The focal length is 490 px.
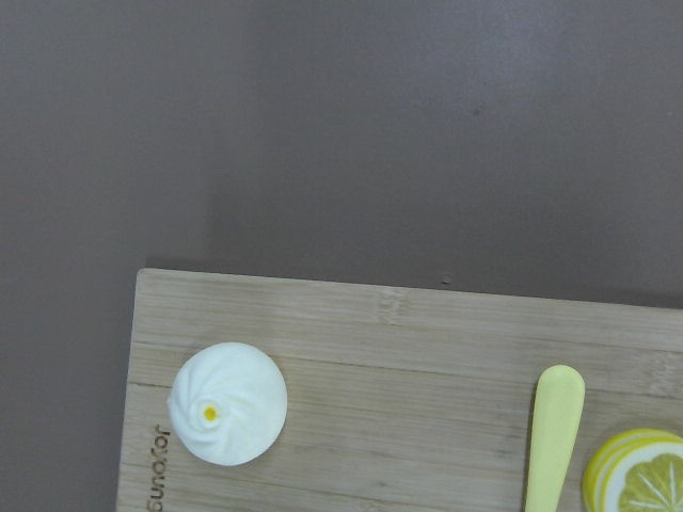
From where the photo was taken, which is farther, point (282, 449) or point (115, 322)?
point (115, 322)

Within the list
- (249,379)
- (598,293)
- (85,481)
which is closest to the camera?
(249,379)

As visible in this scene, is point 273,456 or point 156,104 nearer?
point 273,456

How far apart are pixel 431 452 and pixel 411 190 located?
0.139 m

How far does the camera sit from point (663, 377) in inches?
9.34

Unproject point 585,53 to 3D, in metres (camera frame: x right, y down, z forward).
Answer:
(0.130, -0.108, 0.265)

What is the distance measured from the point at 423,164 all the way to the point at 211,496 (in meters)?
0.214

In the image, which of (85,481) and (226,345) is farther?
(85,481)

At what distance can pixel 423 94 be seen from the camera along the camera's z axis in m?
0.276

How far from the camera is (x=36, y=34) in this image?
31.0 centimetres

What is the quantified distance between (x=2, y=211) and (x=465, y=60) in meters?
0.295

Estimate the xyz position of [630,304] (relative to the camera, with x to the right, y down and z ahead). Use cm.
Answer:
(14.9, 2.6, 25.6)

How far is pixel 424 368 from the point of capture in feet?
0.831

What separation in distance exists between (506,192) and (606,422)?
12.5cm

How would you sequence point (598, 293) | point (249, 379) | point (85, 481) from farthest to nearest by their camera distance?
point (85, 481) → point (598, 293) → point (249, 379)

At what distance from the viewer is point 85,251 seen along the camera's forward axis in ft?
0.982

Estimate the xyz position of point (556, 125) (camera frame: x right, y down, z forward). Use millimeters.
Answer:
(115, -70, 265)

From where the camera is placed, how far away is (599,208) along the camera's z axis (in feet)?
0.854

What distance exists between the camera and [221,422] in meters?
0.229

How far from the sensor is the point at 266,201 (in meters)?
0.286

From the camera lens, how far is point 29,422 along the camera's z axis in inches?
11.77

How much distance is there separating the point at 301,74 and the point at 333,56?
2.1 centimetres

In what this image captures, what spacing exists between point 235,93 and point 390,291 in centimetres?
14.8
